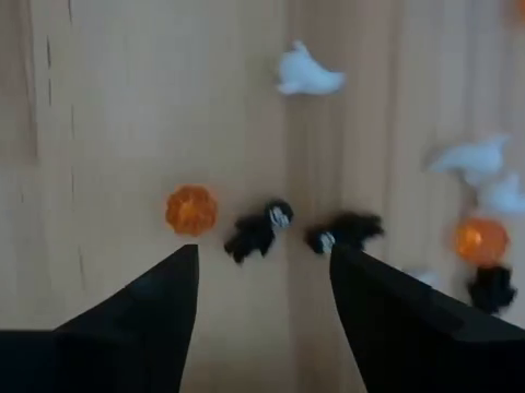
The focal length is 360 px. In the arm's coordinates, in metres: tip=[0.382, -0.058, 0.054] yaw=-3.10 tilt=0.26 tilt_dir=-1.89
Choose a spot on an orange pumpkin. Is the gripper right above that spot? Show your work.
Orange pumpkin: pixel (191, 210)
Going straight down, the gripper lands at: (243, 226)
Error right in the image ~ -0.023 m
Error up in the image ~ 0.008 m
Image right, in the arm's axes = (cos(yaw), sin(yaw)) = (cos(-3.10), sin(-3.10)) = (-0.999, -0.042)
Image up, in the arm's axes = (-sin(yaw), cos(yaw)) = (0.042, -0.999)
Move = error right * image right + error up * image up = -0.023 * (-0.999, -0.042) + 0.008 * (0.042, -0.999) = (0.023, -0.007) m
Target = tip + move = (0.382, -0.058) + (0.023, -0.007) = (0.405, -0.065) m
Distance to move = sqrt(0.023**2 + (-0.007)**2) = 0.024 m
Lined up (within 0.02 m)? 0.024 >= 0.02, so no
